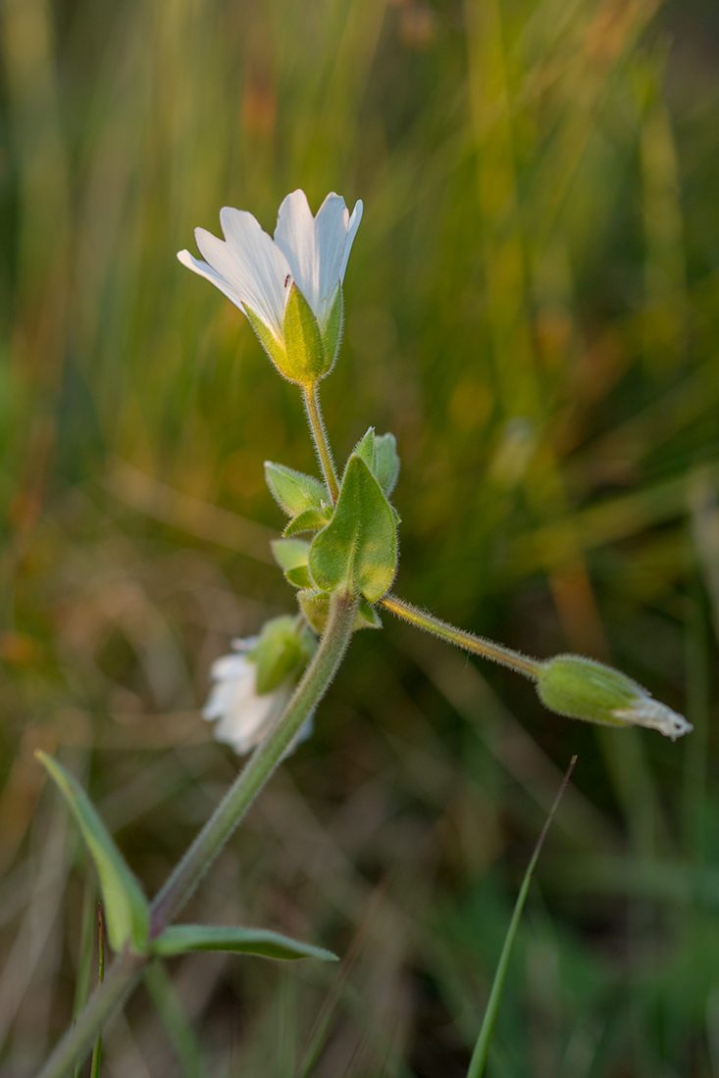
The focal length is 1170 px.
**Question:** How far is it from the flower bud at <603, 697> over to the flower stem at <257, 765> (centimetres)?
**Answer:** Around 2.6cm

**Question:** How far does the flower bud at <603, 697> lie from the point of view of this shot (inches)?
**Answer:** Around 3.4in

